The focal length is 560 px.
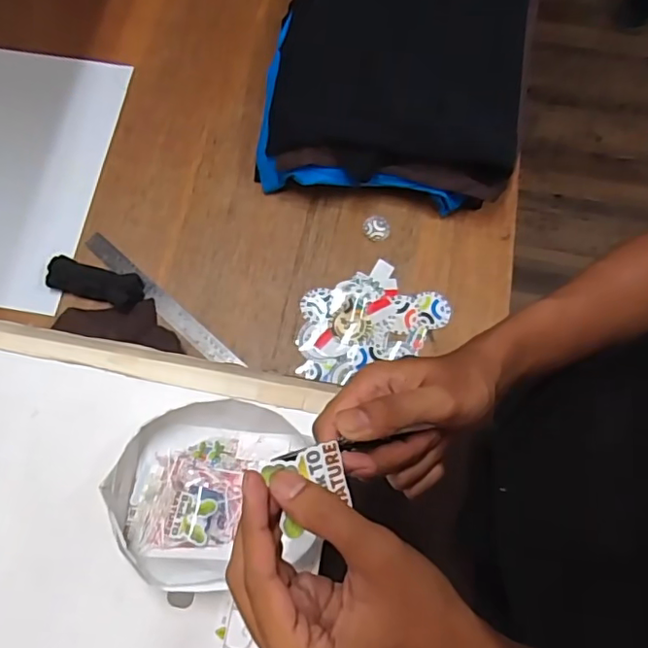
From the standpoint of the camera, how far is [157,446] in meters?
0.54

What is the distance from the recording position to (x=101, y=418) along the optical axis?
558 mm

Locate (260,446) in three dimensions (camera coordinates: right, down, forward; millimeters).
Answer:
(-62, 120, 548)

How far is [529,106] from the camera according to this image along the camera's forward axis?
1.73 meters

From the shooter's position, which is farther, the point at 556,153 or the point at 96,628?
the point at 556,153

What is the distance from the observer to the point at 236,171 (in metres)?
0.82

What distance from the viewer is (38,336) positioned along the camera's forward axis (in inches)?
23.11

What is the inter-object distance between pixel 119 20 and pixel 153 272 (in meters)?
0.45

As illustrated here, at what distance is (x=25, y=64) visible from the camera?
865 mm

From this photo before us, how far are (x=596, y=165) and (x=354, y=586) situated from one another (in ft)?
5.90

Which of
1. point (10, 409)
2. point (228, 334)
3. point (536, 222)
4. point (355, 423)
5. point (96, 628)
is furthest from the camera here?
point (536, 222)

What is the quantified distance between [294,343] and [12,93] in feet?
2.01

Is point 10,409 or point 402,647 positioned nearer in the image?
point 402,647

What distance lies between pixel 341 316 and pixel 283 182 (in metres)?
0.20

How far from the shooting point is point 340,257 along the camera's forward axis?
78.8cm

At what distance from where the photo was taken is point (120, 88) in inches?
34.87

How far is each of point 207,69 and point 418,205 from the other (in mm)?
397

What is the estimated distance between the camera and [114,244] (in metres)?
0.79

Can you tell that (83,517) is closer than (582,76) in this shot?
Yes

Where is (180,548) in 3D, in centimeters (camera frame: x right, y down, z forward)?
(-13.2, 20.7, 51.3)

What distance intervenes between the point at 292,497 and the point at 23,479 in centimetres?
39.3

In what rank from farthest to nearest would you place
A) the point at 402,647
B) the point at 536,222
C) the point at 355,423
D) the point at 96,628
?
the point at 536,222, the point at 96,628, the point at 355,423, the point at 402,647

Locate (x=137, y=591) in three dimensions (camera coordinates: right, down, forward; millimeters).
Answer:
(-171, 244, 510)
